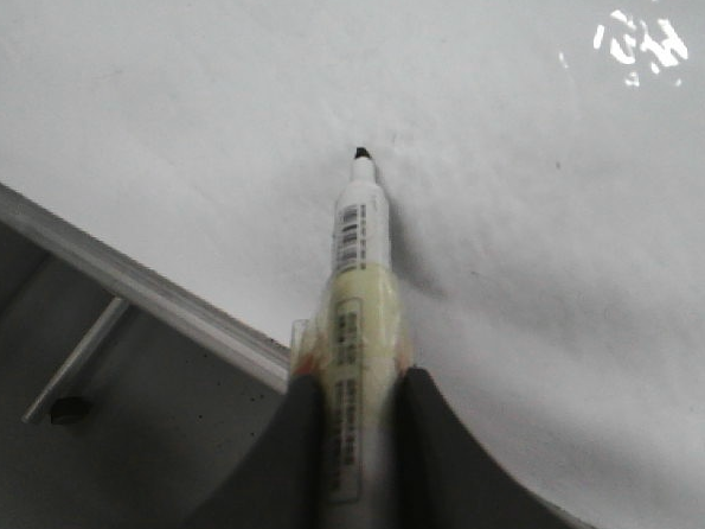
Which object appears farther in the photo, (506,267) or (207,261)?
(207,261)

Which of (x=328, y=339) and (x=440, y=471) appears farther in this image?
(x=328, y=339)

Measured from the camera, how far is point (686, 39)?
130 mm

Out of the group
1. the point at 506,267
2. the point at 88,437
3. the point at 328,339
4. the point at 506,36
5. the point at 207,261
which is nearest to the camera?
the point at 328,339

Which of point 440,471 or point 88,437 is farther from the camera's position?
point 88,437

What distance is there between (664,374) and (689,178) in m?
0.055

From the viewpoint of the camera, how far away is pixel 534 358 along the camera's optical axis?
179 mm

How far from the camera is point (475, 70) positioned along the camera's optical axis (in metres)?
0.155

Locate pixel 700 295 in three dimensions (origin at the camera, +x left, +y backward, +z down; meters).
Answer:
(-0.088, -0.149, 0.008)

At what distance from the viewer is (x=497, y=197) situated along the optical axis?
0.544ft

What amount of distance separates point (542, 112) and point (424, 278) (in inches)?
2.47

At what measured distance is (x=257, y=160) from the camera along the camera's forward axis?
0.668 feet

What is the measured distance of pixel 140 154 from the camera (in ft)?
0.756

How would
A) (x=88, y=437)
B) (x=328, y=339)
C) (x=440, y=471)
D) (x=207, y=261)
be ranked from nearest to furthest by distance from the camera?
1. (x=440, y=471)
2. (x=328, y=339)
3. (x=207, y=261)
4. (x=88, y=437)

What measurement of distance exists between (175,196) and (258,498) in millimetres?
176

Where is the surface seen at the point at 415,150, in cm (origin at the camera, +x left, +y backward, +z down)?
(-1.9, -17.3, -3.4)

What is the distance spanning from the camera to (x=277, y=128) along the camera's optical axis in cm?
19.4

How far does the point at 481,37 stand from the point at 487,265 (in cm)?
6.4

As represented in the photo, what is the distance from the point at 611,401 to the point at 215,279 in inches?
5.94

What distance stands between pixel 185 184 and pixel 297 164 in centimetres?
5.5

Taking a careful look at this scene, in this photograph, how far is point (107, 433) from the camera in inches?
45.13

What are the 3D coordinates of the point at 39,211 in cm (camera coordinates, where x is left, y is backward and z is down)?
(14.9, -27.7, -2.5)

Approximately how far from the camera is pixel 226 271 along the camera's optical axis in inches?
9.12
